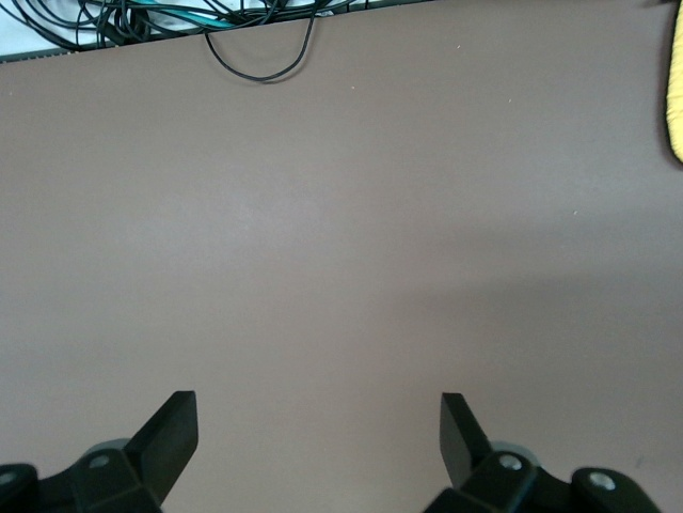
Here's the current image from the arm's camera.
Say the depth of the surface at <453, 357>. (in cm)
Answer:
approx. 60.9 cm
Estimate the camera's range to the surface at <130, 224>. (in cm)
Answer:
approx. 62.6 cm
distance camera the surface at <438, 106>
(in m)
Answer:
approx. 0.581 m
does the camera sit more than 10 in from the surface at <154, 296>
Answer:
yep
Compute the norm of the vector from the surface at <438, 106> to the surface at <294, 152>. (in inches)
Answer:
approx. 8.5 in
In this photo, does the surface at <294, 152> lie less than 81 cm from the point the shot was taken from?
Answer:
yep
